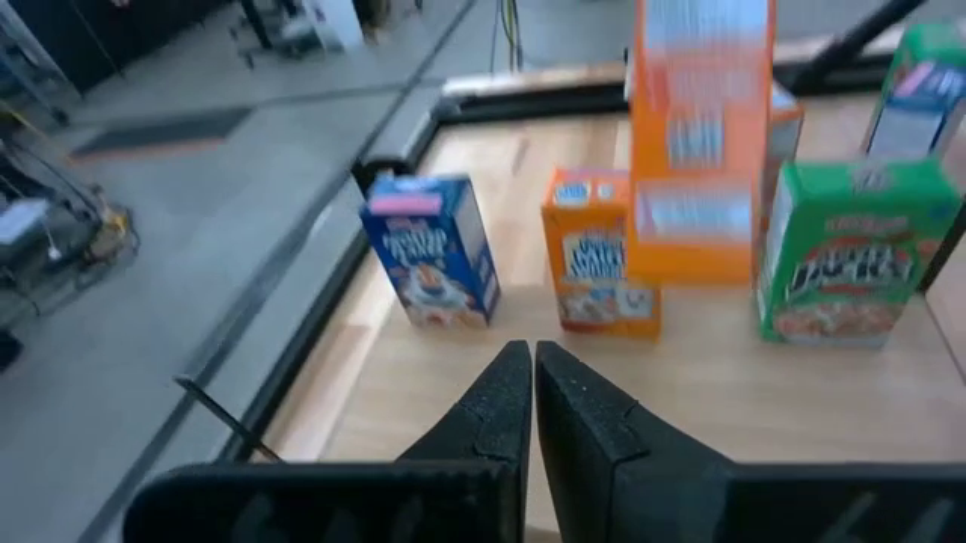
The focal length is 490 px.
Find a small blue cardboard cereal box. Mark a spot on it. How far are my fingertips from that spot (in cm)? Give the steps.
Where the fingertips would meet: at (532, 361), depth: about 11.0 cm
Small blue cardboard cereal box: at (420, 211), depth: about 32.9 cm
Forward = object depth - fingertip depth = 32.9 - 11.0 = 21.9 cm
Right of the fingertips: about -5.5 cm
Down from the fingertips: about -6.2 cm
Distance = sqrt(forward^2 + right^2 + down^2) = sqrt(21.9^2 + (-5.5)^2 + (-6.2)^2) = 23.4 cm
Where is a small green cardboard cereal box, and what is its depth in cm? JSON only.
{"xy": [864, 213], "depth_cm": 25.4}
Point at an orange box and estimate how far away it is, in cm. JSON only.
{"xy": [609, 303], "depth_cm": 34.4}
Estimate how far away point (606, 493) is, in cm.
6.0
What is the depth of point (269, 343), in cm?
168.4
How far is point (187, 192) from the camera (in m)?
2.75
